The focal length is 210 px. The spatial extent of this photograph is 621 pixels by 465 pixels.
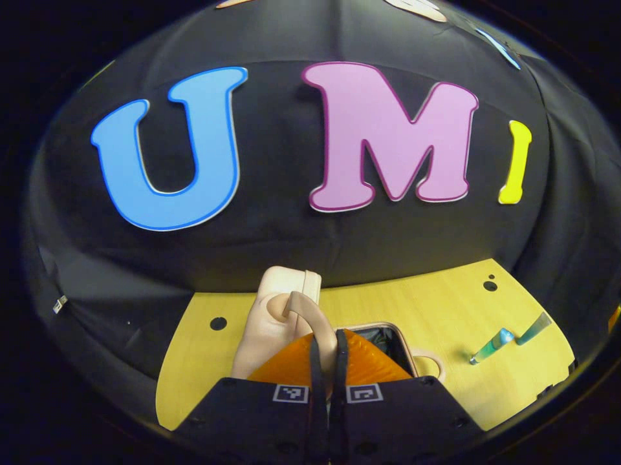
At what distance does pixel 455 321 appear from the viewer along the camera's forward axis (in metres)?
0.417

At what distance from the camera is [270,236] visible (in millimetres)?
392

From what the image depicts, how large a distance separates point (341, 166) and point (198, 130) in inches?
9.64

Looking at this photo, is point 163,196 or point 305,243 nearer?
point 163,196

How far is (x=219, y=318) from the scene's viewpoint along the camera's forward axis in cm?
50.9

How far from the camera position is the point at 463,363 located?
0.954 feet

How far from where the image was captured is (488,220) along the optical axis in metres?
0.443

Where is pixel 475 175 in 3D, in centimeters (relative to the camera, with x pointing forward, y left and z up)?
(35.4, -38.2, 15.6)

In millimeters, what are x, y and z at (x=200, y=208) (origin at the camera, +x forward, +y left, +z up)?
(328, 195, 48)

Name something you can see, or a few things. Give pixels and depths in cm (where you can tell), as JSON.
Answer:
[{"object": "beige suitcase lid", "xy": [270, 316]}, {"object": "yellow wooden table", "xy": [440, 304], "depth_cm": 48.6}, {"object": "blue cap", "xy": [490, 344]}]

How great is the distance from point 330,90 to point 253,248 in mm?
359

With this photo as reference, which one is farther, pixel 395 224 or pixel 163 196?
pixel 395 224

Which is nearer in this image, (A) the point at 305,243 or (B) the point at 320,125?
(B) the point at 320,125

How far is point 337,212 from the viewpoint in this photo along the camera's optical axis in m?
0.376

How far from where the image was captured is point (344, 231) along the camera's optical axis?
0.407 meters

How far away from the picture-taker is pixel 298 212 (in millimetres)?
366

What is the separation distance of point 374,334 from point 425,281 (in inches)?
12.32

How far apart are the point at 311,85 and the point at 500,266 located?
0.928 meters
